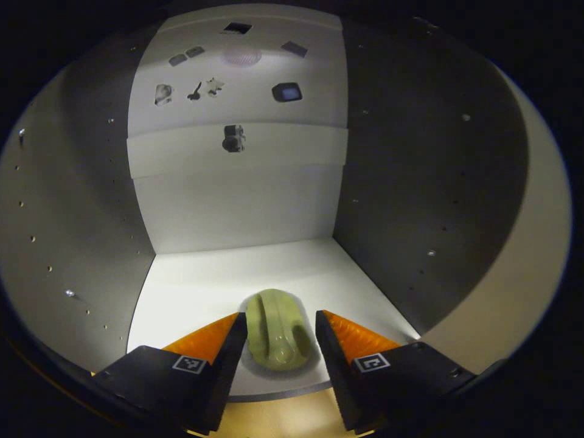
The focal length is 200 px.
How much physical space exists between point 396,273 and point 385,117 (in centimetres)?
23.7

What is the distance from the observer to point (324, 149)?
312 millimetres

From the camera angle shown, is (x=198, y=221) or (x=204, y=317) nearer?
(x=204, y=317)

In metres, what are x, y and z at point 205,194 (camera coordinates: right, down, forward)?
(-0.137, -0.045, 0.287)

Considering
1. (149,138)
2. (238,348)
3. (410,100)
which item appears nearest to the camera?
(238,348)

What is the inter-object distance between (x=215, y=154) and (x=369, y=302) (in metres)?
0.33

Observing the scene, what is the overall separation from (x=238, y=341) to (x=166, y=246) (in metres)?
0.27

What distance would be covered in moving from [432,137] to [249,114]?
0.25 m

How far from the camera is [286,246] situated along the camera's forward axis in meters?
0.37

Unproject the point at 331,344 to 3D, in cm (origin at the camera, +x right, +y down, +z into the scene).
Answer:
(2.6, 8.6, 9.4)

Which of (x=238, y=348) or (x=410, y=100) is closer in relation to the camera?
(x=238, y=348)

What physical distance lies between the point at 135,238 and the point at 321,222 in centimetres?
34.0

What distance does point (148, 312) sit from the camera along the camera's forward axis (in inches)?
7.10

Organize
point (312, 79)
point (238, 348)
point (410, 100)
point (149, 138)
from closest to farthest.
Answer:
1. point (238, 348)
2. point (410, 100)
3. point (149, 138)
4. point (312, 79)

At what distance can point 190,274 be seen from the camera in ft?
0.89

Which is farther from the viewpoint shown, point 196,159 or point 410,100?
point 196,159

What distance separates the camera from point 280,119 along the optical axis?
0.27 m

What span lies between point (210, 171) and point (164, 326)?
0.26 meters

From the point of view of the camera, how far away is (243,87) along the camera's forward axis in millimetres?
229

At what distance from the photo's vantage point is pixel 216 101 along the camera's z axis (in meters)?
0.23

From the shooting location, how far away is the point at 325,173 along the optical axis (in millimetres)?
333

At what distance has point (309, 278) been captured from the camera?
28.6 cm

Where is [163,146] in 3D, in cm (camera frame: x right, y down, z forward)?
(-19.0, -12.6, 22.6)
